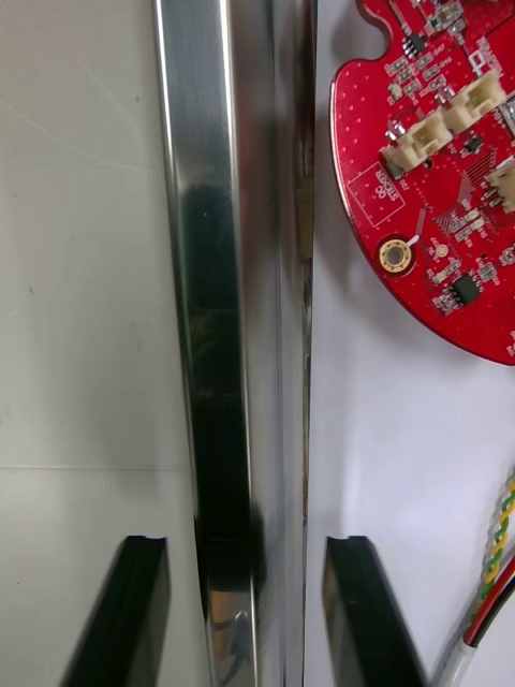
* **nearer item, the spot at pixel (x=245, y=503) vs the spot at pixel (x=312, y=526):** spot at pixel (x=245, y=503)
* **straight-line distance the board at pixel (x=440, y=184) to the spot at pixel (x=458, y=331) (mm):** 27
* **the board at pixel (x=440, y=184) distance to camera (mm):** 75
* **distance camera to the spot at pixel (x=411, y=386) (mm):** 100
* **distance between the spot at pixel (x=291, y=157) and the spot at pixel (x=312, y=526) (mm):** 91
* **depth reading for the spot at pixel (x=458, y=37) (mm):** 72
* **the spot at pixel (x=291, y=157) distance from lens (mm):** 81
